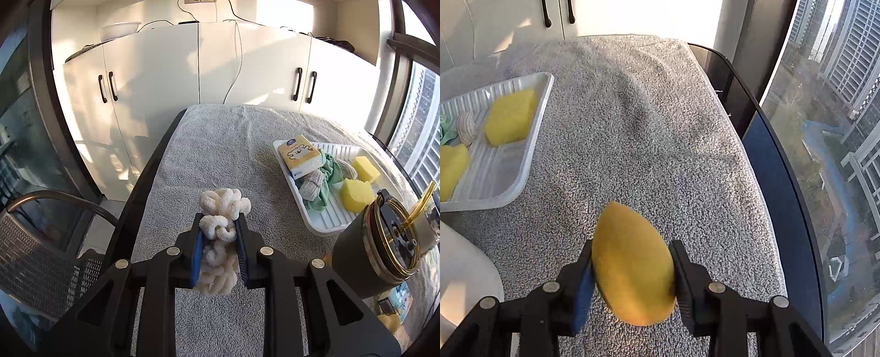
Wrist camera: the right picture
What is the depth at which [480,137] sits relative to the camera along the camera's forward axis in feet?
0.654

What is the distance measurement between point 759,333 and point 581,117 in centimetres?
24.6

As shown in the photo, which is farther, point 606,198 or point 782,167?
point 782,167

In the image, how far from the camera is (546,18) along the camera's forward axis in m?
0.377

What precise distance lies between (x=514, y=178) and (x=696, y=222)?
167 millimetres

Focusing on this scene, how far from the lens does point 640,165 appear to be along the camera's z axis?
19.9 centimetres

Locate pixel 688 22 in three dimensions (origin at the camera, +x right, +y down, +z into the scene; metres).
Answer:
(0.085, -0.396, 0.459)

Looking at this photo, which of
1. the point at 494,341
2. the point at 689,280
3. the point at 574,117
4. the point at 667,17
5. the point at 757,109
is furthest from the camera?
the point at 667,17

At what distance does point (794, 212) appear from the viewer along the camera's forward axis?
20.0 centimetres

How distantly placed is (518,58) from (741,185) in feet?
1.494

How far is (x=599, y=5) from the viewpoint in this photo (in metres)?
0.392

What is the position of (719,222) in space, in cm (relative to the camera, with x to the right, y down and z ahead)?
(5.0, 3.6, 17.6)

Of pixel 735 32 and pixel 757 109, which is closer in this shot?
pixel 757 109

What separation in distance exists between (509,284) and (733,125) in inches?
11.65

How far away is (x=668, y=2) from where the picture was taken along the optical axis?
410mm

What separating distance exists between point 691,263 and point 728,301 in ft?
0.093

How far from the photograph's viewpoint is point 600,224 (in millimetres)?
100

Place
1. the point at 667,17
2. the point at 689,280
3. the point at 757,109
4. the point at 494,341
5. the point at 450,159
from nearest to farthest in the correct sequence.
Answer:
the point at 494,341 → the point at 689,280 → the point at 450,159 → the point at 757,109 → the point at 667,17

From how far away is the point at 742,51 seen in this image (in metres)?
0.470

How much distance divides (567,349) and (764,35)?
64.7cm

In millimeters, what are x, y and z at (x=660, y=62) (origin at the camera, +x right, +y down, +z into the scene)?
(4, -185, 319)

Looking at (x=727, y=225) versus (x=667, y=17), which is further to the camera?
(x=667, y=17)

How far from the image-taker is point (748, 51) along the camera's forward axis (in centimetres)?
46.3
